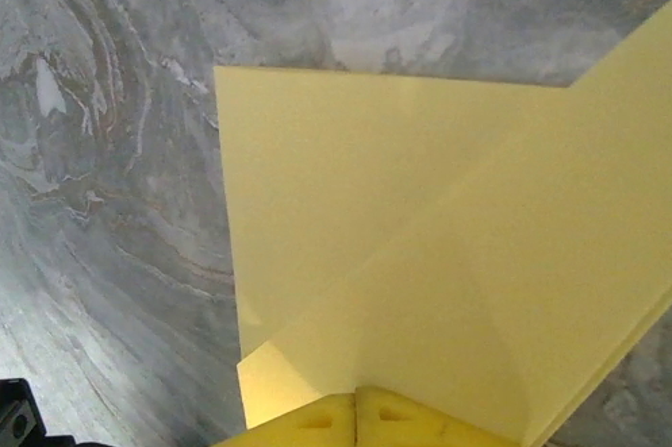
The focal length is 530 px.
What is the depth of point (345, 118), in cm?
8.2
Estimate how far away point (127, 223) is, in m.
0.145
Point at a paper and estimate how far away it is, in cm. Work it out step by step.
Location: (498, 308)
Edge pixels: (458, 183), (616, 361)
Span in the image = √((616 - 458)² + (361 - 183)²) = 238 px
Physical span ≈ 2.9 cm
Depth = focal length × physical span / span in the image = 530 × 2.9 / 238 = 6.5 cm
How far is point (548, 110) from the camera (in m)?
0.061
